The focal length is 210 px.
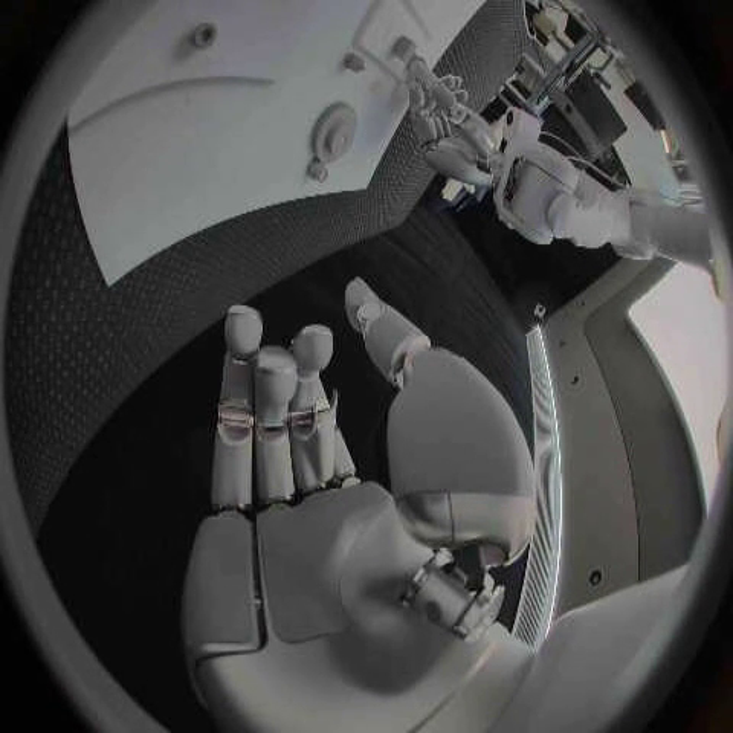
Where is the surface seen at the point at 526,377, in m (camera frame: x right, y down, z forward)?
(1.641, 0.096, 1.646)

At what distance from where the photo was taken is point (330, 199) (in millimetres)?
273

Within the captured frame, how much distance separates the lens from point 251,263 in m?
0.238

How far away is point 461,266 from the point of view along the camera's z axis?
1.592 metres

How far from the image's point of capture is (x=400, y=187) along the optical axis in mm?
422

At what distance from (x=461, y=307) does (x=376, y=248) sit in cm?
70.4

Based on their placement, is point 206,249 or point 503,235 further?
point 503,235

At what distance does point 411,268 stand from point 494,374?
829 millimetres

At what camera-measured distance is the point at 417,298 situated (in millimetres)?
1074

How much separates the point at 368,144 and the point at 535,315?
2.883 m

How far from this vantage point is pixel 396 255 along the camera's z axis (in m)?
1.115

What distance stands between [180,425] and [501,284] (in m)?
2.969

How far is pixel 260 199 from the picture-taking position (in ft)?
0.561

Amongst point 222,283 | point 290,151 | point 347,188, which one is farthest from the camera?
point 347,188

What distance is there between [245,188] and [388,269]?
0.964 meters

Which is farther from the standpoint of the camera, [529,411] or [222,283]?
[529,411]

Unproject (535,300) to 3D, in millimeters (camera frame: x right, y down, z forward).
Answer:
(2176, -656, 1962)

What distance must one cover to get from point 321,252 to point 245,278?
0.177 metres

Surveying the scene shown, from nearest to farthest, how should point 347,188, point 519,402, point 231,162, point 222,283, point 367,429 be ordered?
1. point 231,162
2. point 222,283
3. point 347,188
4. point 367,429
5. point 519,402

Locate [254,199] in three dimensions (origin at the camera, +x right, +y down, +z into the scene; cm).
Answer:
(-10.7, -13.4, 16.5)

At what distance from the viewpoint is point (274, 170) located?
0.157 meters

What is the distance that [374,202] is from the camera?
391 mm

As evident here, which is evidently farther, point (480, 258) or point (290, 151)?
point (480, 258)
